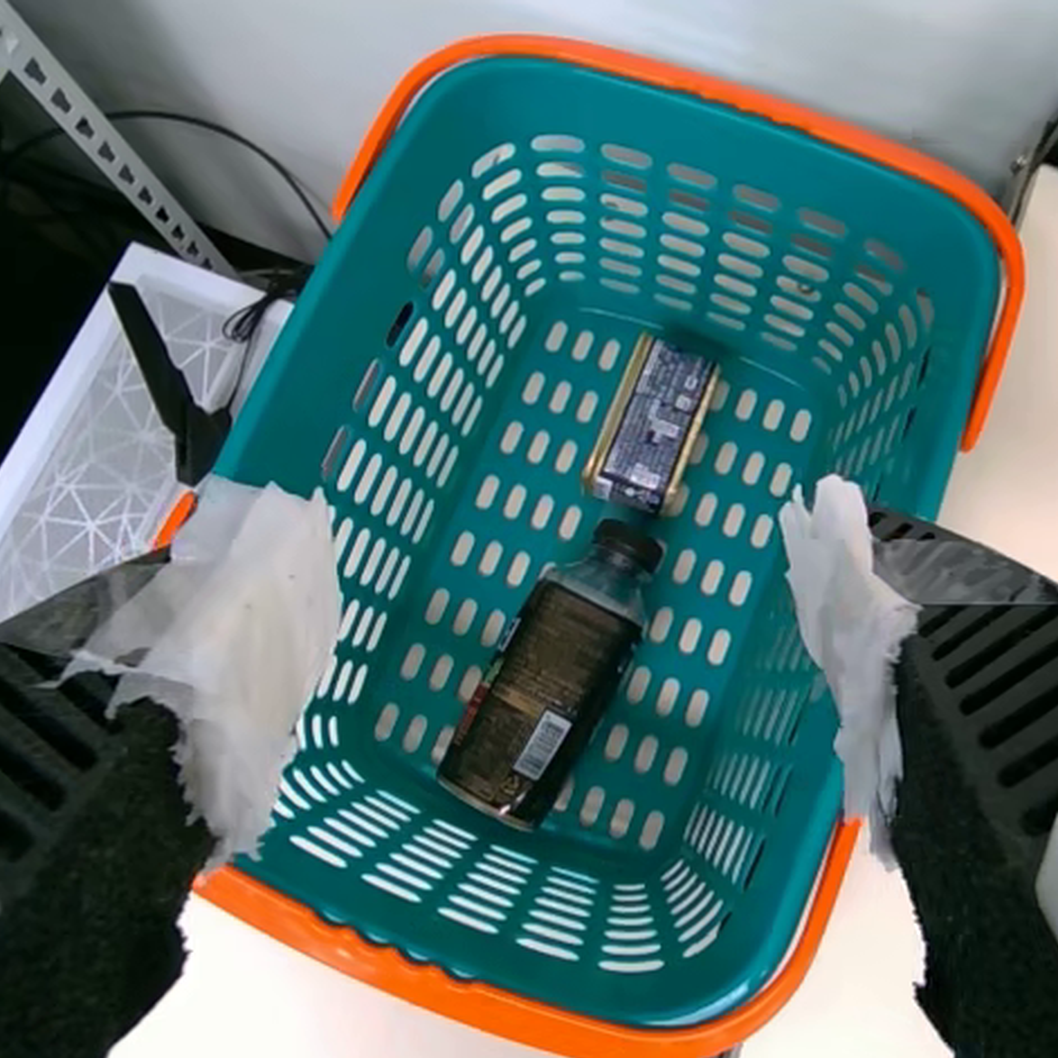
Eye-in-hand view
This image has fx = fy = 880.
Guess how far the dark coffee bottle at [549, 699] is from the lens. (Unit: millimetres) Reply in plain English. Seen from the camera, the dark coffee bottle at [549, 699] lies at a depth of 441 millimetres.
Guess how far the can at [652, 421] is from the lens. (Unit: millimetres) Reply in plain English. Seen from the camera, the can at [652, 421] lies at a depth of 492 millimetres.
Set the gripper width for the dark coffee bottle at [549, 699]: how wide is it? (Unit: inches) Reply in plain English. Width-wise, the dark coffee bottle at [549, 699] comes in at 2.3 inches.
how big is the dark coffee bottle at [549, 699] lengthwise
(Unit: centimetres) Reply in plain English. Measured end to end, the dark coffee bottle at [549, 699] is approximately 16.6 centimetres.
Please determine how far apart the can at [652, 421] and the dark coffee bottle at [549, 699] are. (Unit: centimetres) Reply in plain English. The direct distance between the can at [652, 421] and the dark coffee bottle at [549, 699] works out to 16.3 centimetres.
